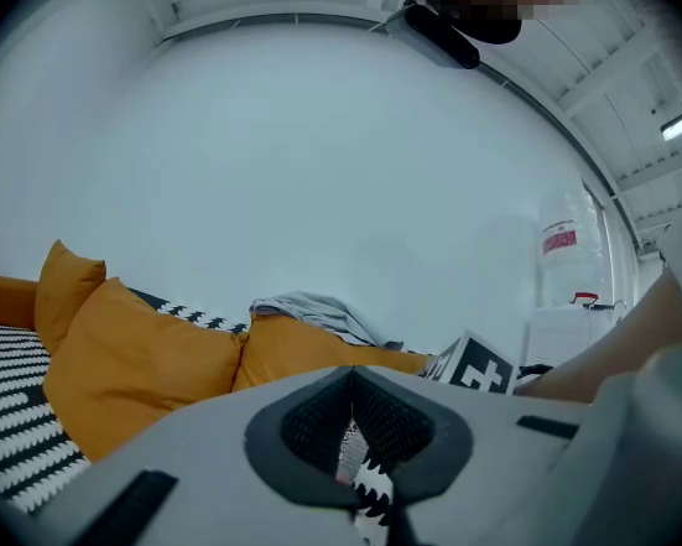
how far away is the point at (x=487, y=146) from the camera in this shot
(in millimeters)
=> It's 640 millimeters away.
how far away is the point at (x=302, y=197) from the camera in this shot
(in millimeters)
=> It's 511 millimeters away.
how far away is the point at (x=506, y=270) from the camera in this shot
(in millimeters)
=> It's 541 millimeters away.
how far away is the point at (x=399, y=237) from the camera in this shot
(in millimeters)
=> It's 520 millimeters away.
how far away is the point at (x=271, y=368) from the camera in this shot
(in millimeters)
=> It's 289 millimeters away.
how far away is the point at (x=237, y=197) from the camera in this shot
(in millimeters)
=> It's 493 millimeters away.
